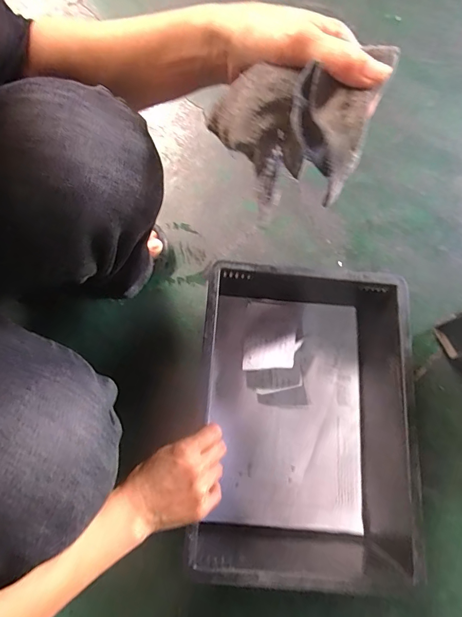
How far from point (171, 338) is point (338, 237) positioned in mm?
317

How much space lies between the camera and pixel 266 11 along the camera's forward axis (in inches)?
9.10

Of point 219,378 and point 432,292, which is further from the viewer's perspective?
point 432,292

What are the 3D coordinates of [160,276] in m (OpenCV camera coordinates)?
(-0.115, -0.053, 0.604)

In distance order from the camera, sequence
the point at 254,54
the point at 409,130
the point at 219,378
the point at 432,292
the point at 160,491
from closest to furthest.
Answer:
the point at 254,54, the point at 160,491, the point at 219,378, the point at 432,292, the point at 409,130

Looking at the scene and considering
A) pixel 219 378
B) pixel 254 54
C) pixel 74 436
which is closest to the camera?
pixel 74 436

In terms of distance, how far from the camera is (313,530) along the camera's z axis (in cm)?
50.9

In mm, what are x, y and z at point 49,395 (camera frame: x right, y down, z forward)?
(-100, 48, 209)

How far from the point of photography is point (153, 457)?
0.39 meters

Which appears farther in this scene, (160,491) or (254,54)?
(160,491)

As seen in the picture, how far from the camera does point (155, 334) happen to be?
0.59 meters

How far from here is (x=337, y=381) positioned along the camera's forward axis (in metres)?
0.55

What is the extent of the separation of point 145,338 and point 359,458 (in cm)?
35.5

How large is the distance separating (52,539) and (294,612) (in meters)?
0.43

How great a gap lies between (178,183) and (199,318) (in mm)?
249

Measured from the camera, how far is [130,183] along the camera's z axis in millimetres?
224

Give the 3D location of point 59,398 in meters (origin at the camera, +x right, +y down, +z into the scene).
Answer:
(-0.095, 0.049, 0.210)

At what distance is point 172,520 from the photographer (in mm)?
372

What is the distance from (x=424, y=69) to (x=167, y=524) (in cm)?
89.1

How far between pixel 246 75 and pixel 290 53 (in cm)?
3.0

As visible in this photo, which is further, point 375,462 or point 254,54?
point 375,462

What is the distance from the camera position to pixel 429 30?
2.486ft

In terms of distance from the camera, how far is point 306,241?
623mm
